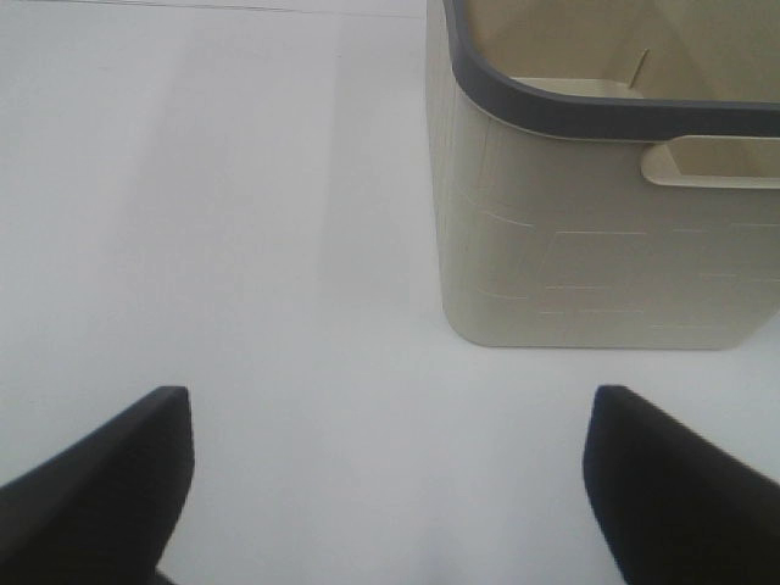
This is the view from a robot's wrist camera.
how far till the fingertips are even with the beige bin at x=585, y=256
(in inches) 8.1 inches from the fingertips.
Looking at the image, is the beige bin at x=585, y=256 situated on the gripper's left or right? That's right.
